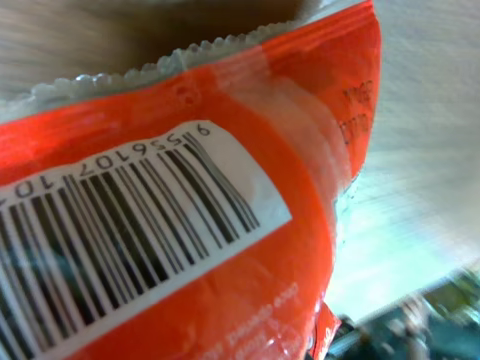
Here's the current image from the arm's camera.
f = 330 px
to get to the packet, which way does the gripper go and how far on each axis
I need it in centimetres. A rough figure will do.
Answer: 2 left / 4 up / 2 back
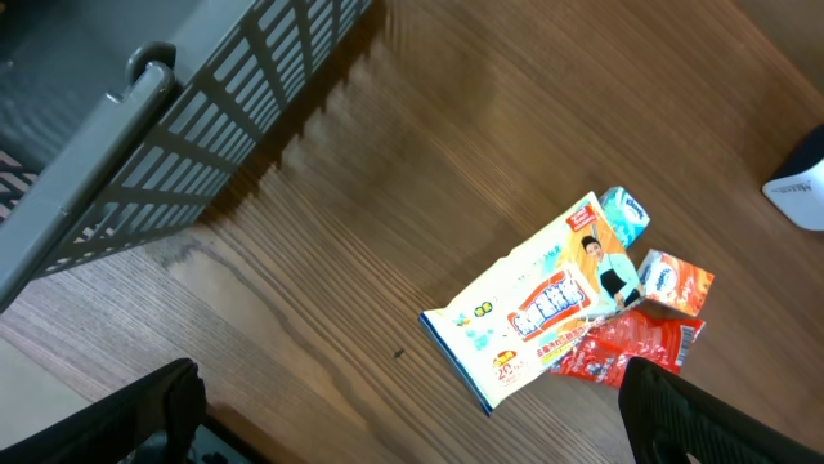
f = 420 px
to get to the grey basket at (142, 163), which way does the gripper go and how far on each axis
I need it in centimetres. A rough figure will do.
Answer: 13 left / 1 up / 13 forward
